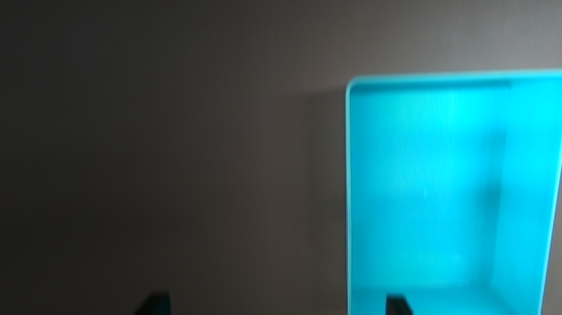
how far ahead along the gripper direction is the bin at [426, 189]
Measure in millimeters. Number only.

352

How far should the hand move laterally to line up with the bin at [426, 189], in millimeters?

right by 184

